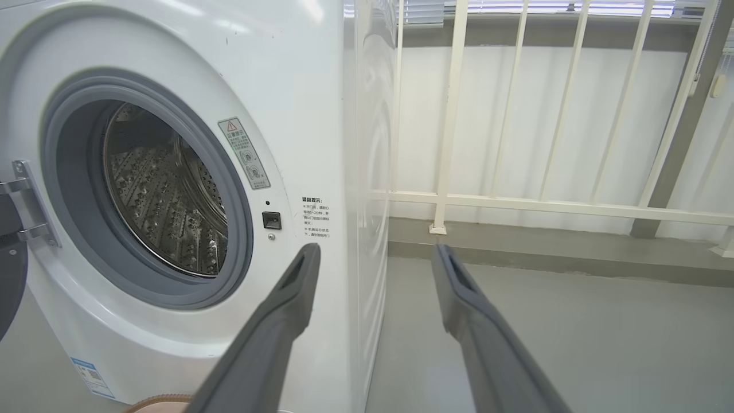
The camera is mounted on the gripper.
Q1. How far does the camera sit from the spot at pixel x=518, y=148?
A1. Depth: 120.1 centimetres.

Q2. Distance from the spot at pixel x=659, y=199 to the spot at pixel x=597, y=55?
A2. About 64.4 centimetres apart.

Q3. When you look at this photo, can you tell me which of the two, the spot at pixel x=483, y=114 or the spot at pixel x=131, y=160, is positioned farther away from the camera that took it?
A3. That would be the spot at pixel x=483, y=114.

